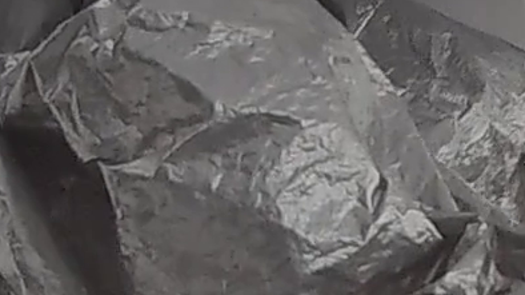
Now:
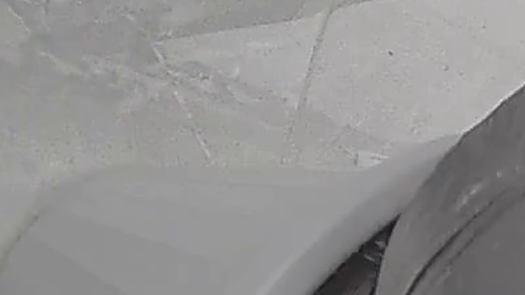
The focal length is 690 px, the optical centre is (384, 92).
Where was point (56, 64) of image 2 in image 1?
out of view
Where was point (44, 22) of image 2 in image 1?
out of view
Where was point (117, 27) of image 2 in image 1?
out of view
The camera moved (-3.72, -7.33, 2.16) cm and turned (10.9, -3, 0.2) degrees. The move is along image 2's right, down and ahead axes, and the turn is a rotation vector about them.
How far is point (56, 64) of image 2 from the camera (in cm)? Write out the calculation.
In image 1: out of view, so can't triangulate
Estimated depth ≈ 31.4 cm
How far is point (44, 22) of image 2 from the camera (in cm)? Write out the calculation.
In image 1: out of view, so can't triangulate
Estimated depth ≈ 31.0 cm
